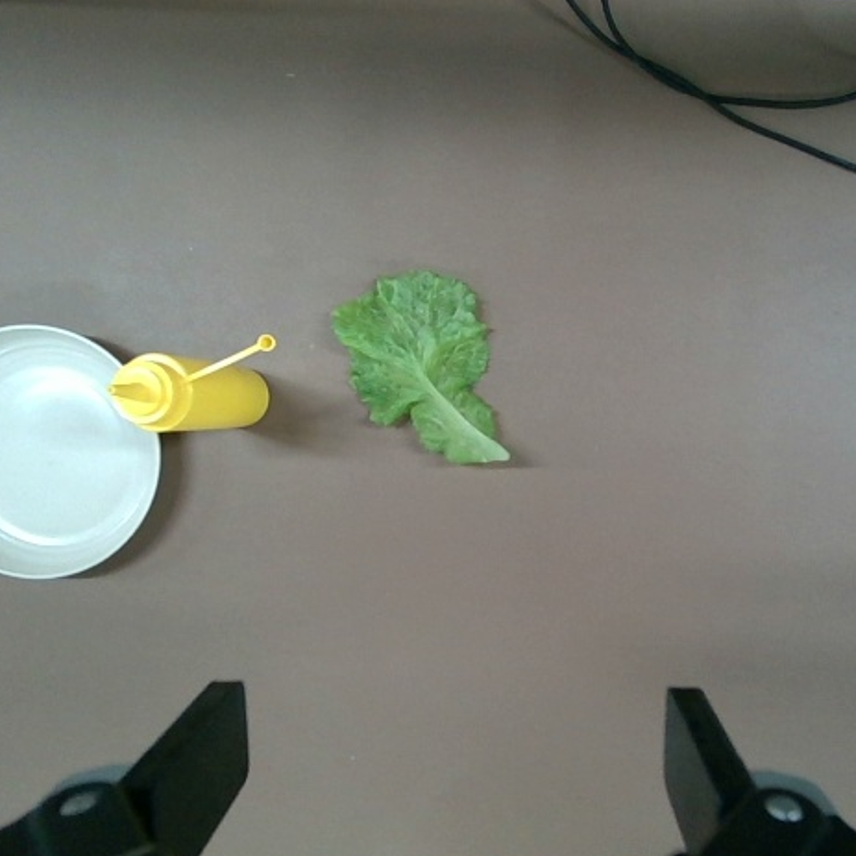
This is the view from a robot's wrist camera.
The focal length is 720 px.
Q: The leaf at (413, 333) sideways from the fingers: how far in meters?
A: 0.059 meters left
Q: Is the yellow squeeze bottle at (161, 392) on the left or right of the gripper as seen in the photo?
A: left
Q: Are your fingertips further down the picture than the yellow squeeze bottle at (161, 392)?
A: yes
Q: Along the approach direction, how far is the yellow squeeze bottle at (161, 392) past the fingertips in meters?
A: 0.268 meters
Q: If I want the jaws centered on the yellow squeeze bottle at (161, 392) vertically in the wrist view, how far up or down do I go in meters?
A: 0.059 meters up
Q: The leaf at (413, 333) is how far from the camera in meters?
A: 0.550 meters
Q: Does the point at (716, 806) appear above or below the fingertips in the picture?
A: below
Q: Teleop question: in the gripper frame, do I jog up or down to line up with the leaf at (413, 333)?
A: up
